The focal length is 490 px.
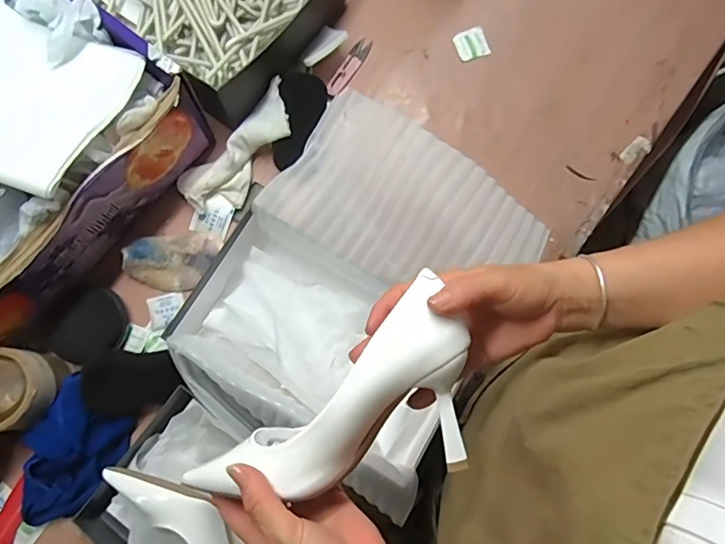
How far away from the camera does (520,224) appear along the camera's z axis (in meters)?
0.524

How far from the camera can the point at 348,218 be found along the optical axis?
0.543 meters

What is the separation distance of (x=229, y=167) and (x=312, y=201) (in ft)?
0.478

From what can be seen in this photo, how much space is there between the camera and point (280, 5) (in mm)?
680

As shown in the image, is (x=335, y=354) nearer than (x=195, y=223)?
Yes

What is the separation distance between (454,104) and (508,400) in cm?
43.8

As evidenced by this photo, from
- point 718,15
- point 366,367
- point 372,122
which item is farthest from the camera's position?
point 718,15

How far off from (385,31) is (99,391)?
23.29 inches

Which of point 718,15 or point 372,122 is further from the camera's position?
point 718,15

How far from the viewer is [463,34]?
696mm

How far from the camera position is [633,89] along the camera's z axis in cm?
68.4

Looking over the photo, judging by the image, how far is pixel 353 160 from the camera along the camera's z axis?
548 mm

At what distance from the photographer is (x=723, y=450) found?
8.52 inches

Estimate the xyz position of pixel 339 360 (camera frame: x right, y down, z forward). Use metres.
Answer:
(-0.026, 0.101, 0.564)

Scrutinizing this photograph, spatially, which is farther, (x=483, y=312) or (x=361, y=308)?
(x=361, y=308)

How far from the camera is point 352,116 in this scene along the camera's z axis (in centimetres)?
55.2

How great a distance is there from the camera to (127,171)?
542mm

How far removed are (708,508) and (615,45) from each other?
665 millimetres

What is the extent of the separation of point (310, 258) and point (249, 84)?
0.772 ft

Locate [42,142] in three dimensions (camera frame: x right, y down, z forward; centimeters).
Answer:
(-31.0, -12.5, 46.8)

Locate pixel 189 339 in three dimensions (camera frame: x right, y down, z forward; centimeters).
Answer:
(-18.7, 7.3, 52.7)

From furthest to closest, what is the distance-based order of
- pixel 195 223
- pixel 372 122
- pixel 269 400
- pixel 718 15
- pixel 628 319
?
1. pixel 718 15
2. pixel 195 223
3. pixel 372 122
4. pixel 269 400
5. pixel 628 319

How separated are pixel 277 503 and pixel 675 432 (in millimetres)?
232
